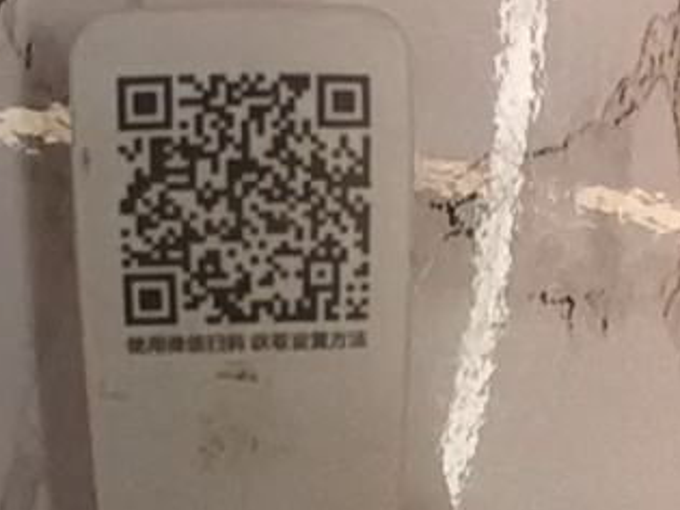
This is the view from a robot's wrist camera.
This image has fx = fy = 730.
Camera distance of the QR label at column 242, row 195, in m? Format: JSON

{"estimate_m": 0.071}

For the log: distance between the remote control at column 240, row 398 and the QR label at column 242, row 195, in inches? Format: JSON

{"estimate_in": 0.8}

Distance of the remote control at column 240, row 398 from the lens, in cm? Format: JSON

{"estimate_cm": 7.5}

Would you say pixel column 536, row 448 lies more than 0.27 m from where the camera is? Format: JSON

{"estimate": false}

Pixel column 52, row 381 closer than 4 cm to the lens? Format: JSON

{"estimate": false}

